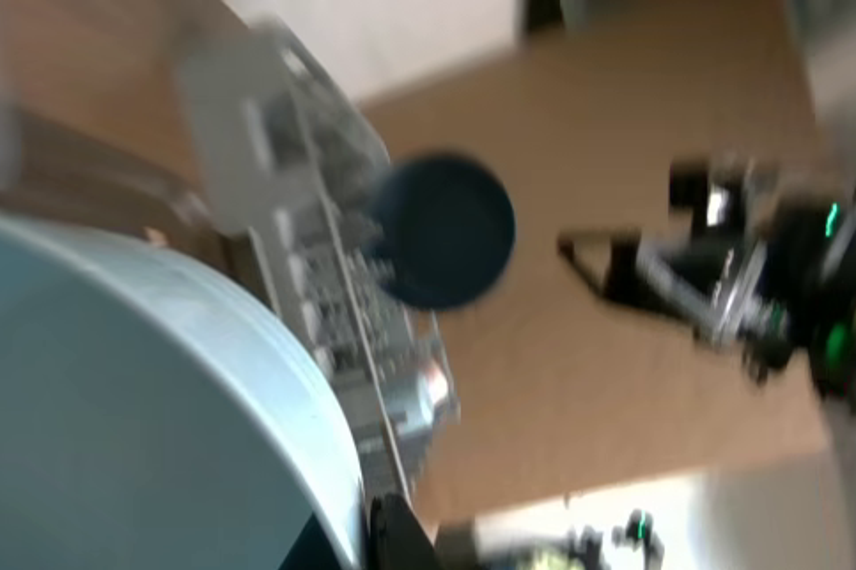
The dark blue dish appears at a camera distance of 0.734 meters.
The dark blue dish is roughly 0.190 meters across.
